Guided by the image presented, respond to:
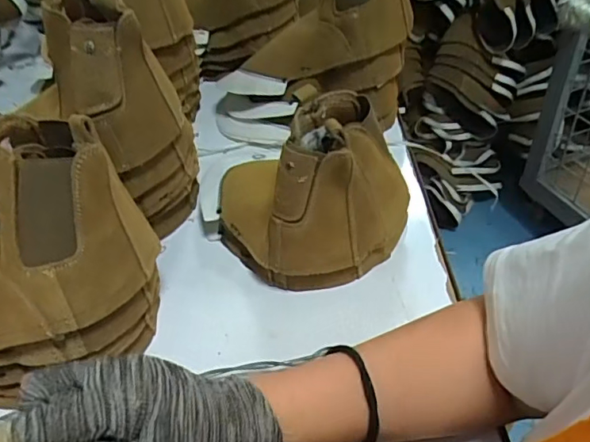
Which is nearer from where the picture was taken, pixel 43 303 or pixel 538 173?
pixel 43 303

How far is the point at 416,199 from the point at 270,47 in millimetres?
299

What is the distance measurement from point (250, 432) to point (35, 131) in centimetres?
29.1

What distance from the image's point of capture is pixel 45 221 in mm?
382

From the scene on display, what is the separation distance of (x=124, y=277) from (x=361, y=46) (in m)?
0.440

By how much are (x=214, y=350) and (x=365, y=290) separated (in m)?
0.156

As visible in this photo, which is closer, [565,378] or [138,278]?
[565,378]

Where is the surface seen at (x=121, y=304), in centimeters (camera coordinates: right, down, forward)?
(-14.1, 6.9, 42.5)

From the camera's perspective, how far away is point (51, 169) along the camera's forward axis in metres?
0.372

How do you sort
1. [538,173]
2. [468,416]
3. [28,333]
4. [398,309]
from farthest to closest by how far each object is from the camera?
1. [538,173]
2. [398,309]
3. [28,333]
4. [468,416]

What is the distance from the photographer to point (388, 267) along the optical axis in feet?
1.726

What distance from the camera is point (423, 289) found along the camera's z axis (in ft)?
1.641

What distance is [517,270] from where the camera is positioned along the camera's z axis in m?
0.336

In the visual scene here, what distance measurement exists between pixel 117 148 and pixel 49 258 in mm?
146

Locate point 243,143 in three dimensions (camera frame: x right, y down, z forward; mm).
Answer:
(-70, -104, 727)

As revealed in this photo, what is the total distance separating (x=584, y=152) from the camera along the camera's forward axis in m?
1.644

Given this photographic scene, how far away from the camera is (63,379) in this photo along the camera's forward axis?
27.6 cm

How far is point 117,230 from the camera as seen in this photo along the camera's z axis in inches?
16.30

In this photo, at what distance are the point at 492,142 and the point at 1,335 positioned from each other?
1645 millimetres

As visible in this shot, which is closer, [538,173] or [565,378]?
[565,378]

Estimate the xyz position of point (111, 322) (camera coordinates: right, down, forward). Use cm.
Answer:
(-15.0, 8.5, 42.6)

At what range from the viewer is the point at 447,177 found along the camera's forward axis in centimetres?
175.4

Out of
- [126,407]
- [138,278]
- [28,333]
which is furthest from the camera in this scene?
[138,278]
